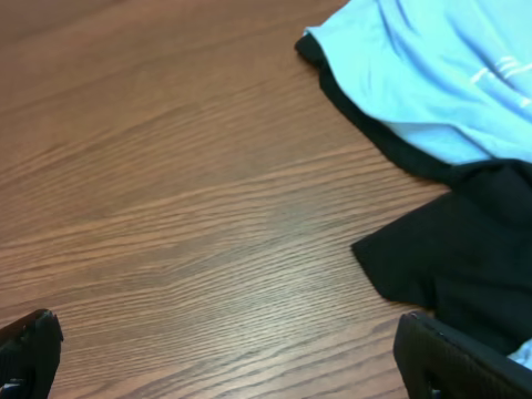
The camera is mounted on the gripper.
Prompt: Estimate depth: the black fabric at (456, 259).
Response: about 289 mm

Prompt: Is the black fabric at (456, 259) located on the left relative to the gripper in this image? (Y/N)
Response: N

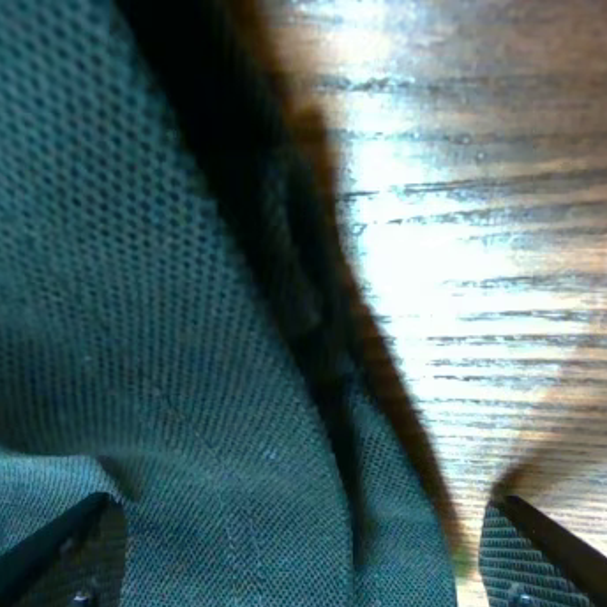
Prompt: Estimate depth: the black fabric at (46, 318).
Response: about 71 mm

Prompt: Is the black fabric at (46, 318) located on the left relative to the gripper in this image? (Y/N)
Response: Y

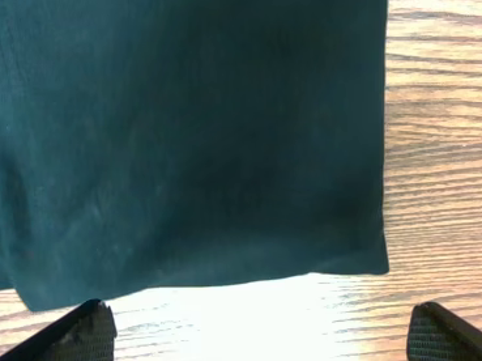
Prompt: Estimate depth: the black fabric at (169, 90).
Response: about 185 mm

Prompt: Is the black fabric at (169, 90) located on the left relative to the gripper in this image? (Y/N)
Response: Y

